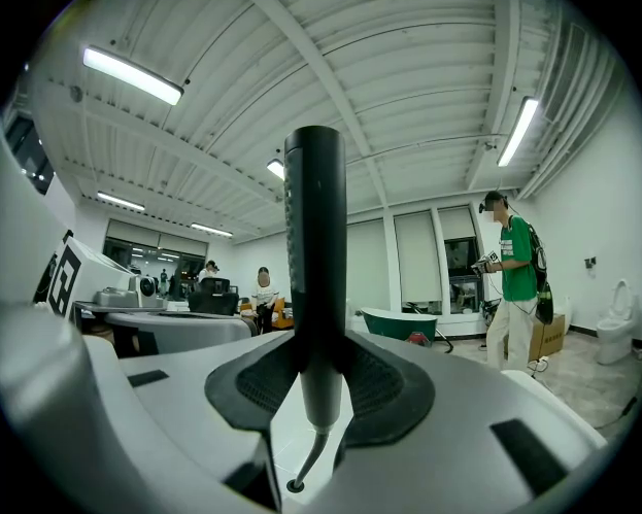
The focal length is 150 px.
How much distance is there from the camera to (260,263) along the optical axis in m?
4.913

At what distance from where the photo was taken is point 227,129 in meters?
1.423

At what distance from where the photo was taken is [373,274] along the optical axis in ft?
10.881

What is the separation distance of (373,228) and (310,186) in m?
3.657

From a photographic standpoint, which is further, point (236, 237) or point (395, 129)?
point (236, 237)

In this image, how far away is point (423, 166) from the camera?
2.062 metres

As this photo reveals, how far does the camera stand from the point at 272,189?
9.197 ft

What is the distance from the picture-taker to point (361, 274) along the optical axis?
3.452 metres

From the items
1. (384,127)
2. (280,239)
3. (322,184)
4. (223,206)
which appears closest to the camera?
(322,184)

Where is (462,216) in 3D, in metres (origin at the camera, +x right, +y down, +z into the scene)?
(2.893, -0.815, 2.474)

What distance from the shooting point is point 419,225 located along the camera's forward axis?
9.609 feet

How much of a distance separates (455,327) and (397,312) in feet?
3.821

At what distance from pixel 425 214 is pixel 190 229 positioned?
672.1 centimetres

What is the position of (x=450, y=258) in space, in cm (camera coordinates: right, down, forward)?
(257.2, 2.9, 255.4)

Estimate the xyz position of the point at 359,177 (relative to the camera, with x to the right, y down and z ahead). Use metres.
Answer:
(0.673, -1.404, 2.527)

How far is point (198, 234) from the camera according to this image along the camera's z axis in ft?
14.638

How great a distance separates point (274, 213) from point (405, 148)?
3.185 m

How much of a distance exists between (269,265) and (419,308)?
4144mm

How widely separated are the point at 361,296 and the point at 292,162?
3549mm

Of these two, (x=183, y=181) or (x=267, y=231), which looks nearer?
(x=183, y=181)

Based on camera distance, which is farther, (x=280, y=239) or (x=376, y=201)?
(x=280, y=239)

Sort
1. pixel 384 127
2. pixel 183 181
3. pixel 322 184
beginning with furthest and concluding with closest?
1. pixel 183 181
2. pixel 384 127
3. pixel 322 184

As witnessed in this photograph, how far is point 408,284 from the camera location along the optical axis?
290.8 cm
